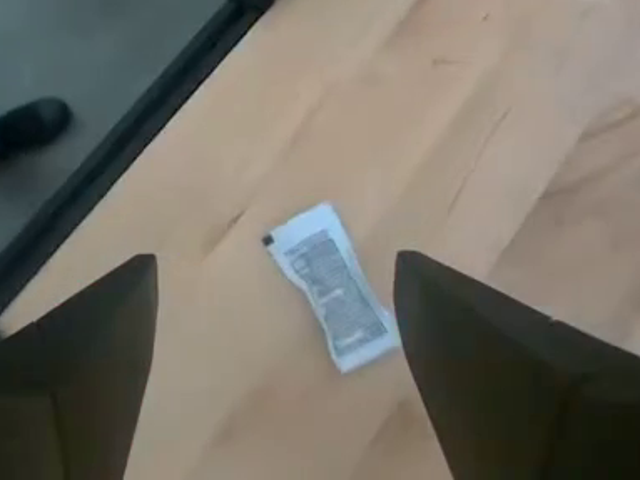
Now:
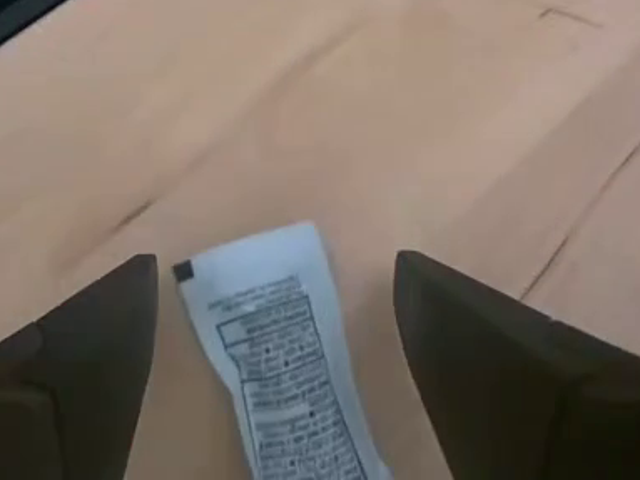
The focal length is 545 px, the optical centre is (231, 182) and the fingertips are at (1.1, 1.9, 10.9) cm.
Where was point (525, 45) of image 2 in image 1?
[426, 83]
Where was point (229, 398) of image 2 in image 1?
[304, 294]
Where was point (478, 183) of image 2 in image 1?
[409, 164]
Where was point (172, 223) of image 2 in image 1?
[257, 216]
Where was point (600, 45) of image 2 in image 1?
[467, 75]
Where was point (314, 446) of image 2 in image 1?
[349, 307]
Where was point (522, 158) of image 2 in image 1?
[430, 146]
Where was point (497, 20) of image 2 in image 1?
[408, 72]
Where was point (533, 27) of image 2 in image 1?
[428, 72]
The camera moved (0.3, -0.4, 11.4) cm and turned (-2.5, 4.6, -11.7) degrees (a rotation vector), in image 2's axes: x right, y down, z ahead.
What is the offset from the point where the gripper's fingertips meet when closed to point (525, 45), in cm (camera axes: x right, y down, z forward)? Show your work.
In image 1: (426, 83)
Lens distortion: small
Corrected for the turn = (426, 83) rotated by (2.5, -4.6, 11.7) degrees = (397, 98)
Shift in x = 397 - 525 = -128 px
Pixels from centre = 397 - 231 = 166 px
Depth = (focal length * move right - pixels from centre * move ahead) / shift = (545 * 0.3 - 166 * 11.4) / (-128) = (163.5 - 1892.4) / (-128) = -1728.9 / (-128) = 13.5 cm
Right of the camera = (x - centre x) * depth / focal length = (525 - 231) * 13.5 / 545 = 7.3 cm
Down from the camera = (y - centre y) * depth / focal length = (45 - 182) * 13.5 / 545 = -3.4 cm
Offset = (right, down, depth) - fingertips = (7.3, -3.4, 13.5) - (1.1, 1.9, 10.9) = (6.2, -5.3, 2.6) cm
Between the fingers? no
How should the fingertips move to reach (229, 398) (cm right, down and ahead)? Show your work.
In image 1: (304, 294)
Lens distortion: small
Corrected for the turn = (304, 294) rotated by (2.5, -4.6, 11.7) degrees = (238, 277)
Shift in y = 277 - 398 = -121 px
Pixels from centre = 277 - 182 = 95 px
Depth = (focal length * move down - pixels from centre * move ahead) / shift = (545 * (-0.4) - 95 * 11.4) / (-121) = (-218 - 1083) / (-121) = -1301 / (-121) = 10.8 cm
Right of the camera = (x - centre x) * depth / focal length = (229 - 231) * 10.8 / 545 = 0.0 cm
Down from the camera = (y - centre y) * depth / focal length = (398 - 182) * 10.8 / 545 = 4.3 cm
Offset = (right, down, depth) - fingertips = (0.0, 4.3, 10.8) - (1.1, 1.9, 10.9) = (-1.1, 2.4, -0.1) cm
Between the fingers? no
